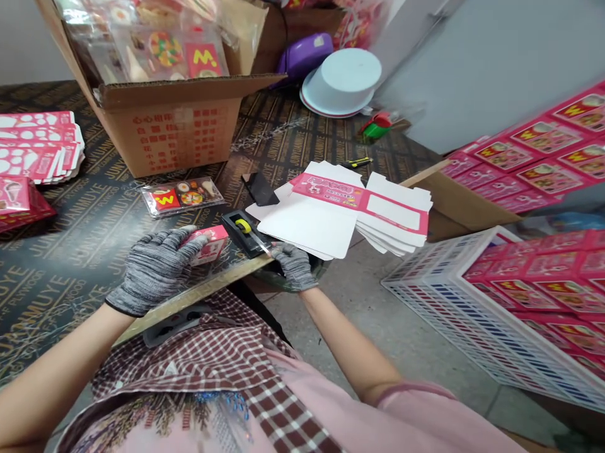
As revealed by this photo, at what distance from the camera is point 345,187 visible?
708 millimetres

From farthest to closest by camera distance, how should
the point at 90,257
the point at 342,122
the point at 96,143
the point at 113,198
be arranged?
the point at 342,122, the point at 96,143, the point at 113,198, the point at 90,257

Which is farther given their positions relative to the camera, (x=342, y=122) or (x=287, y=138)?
(x=342, y=122)

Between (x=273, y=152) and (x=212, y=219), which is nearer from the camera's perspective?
(x=212, y=219)

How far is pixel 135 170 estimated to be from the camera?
41.3 cm

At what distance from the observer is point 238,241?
1.485ft

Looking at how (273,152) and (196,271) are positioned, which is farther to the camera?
(273,152)

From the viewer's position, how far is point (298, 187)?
649mm

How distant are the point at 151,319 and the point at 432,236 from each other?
1.800 meters

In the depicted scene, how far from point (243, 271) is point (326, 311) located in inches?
7.18

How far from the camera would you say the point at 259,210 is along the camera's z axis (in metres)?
0.557

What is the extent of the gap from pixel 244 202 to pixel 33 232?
50.8 centimetres

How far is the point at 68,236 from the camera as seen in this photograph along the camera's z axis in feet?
1.006

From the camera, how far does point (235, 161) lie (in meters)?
0.616

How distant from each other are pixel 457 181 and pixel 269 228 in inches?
50.52

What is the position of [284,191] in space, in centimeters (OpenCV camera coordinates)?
(-5.5, -14.3, 62.5)

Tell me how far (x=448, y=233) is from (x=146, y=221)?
1749 mm

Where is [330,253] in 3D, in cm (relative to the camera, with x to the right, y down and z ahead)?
(6.0, 8.7, 53.6)

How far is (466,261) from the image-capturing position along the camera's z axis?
1.245 meters

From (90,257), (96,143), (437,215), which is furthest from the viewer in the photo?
(437,215)

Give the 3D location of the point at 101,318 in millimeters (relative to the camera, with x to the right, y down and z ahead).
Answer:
(-215, 137, 164)

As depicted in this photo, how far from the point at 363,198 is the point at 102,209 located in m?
0.728

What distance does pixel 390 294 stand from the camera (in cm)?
143.7
